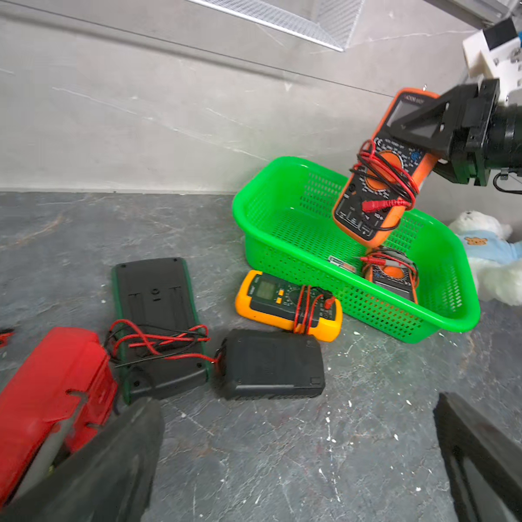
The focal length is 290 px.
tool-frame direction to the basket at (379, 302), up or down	down
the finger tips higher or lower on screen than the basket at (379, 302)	lower
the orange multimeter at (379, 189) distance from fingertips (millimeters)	289
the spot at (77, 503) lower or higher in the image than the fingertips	lower
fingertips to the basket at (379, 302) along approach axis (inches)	10.4
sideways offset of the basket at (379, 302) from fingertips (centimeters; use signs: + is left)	-11.0
